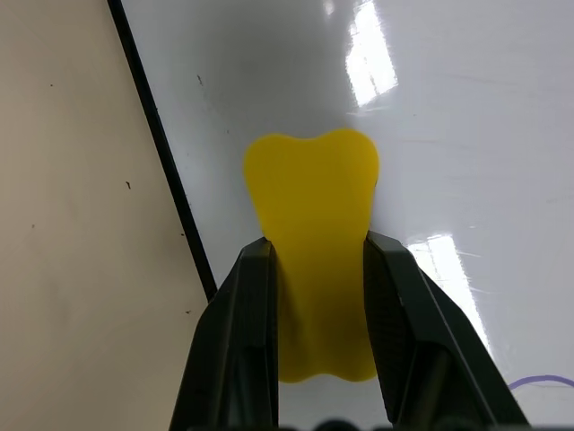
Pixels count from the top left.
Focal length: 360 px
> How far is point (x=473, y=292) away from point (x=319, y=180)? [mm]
60mm
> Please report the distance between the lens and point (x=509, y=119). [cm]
9.6cm
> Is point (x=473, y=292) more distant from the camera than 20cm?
no
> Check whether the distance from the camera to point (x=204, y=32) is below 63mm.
no
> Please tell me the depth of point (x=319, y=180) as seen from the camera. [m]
0.087m
